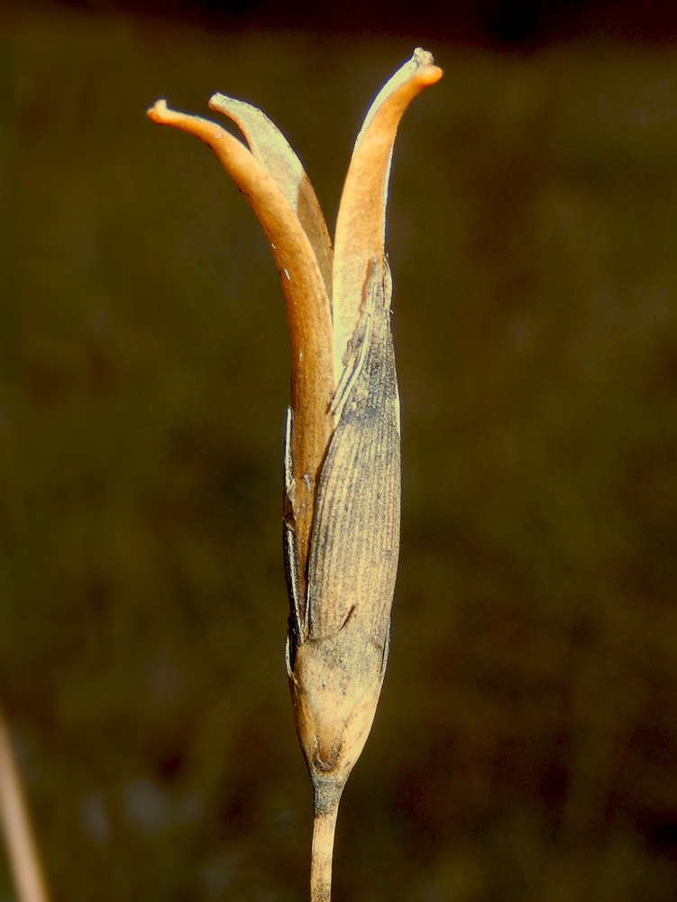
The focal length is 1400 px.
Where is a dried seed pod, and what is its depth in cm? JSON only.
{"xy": [350, 551], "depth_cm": 4.6}
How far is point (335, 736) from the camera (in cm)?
4.7
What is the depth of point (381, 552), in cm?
4.6
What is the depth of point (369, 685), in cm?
4.7
